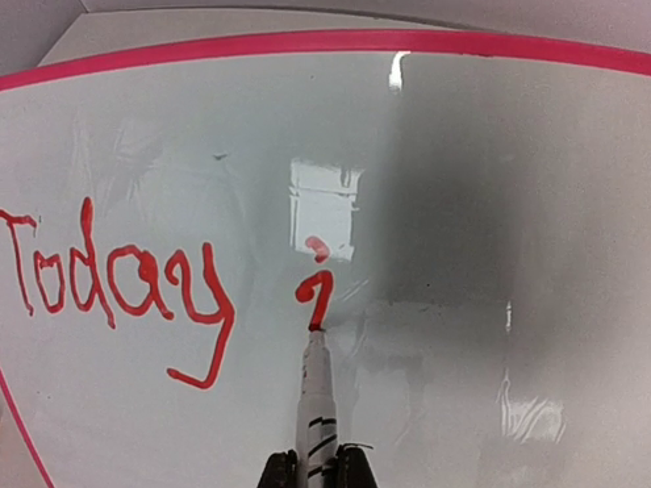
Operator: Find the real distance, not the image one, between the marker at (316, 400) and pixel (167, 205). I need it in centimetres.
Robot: 7.8 cm.
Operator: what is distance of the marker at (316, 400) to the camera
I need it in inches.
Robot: 4.4 in.
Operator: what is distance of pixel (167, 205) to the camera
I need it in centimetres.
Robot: 14.1 cm.
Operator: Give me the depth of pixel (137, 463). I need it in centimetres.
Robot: 19.8 cm.
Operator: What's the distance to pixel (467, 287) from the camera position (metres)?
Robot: 0.127 m.
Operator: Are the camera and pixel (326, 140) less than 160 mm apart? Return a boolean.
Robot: True
